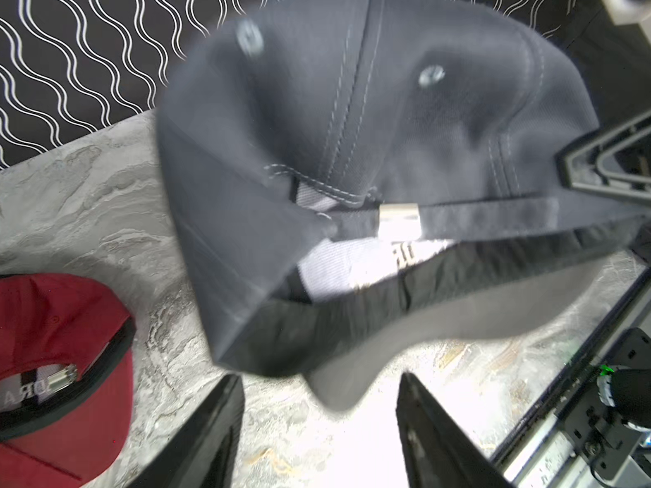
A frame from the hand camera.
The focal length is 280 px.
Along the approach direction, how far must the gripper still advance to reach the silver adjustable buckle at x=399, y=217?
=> ~0.068 m
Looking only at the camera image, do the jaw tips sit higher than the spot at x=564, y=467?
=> yes
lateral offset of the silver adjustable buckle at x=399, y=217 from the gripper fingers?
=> 0.040 m right
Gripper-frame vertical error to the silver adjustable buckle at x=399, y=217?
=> 0.030 m up
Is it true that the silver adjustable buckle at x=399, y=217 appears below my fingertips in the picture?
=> no
